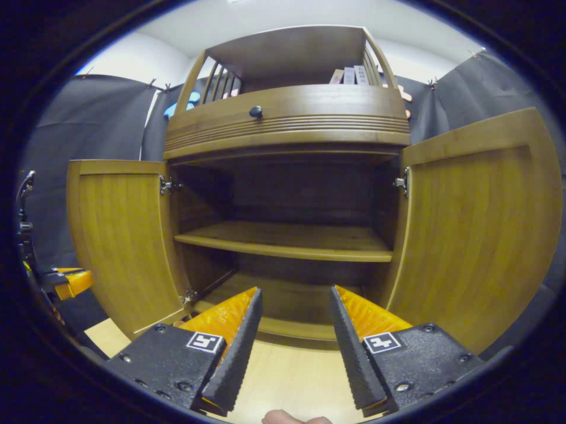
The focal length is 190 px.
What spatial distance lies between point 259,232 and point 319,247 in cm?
18.1

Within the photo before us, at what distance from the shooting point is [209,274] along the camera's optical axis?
0.596 meters

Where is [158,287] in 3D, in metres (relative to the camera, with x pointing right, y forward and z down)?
(-0.341, 0.391, 0.225)

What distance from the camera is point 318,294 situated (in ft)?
1.968

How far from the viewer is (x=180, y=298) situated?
17.98 inches

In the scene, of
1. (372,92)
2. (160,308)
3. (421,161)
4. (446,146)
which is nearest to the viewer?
(446,146)

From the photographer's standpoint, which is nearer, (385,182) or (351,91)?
(351,91)

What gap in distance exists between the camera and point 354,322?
88 mm

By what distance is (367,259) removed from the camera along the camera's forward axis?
304mm

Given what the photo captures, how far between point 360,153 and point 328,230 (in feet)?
0.843

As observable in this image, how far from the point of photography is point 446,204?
0.160m

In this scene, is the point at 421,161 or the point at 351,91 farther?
the point at 351,91

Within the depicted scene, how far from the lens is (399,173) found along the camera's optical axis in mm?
292

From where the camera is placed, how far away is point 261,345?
46.2cm

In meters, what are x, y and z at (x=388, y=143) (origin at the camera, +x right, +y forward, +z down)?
(0.173, 0.262, -0.131)

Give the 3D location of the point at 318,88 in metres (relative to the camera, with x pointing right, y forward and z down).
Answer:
(0.062, 0.278, -0.262)

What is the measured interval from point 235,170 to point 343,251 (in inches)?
19.09

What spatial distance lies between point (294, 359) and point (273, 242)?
0.422 m

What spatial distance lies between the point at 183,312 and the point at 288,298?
35.8cm

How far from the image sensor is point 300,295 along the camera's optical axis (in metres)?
0.597

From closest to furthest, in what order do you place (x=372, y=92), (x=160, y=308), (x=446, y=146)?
(x=446, y=146)
(x=372, y=92)
(x=160, y=308)

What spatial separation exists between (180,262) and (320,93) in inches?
22.80

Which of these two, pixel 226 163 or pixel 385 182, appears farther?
pixel 226 163
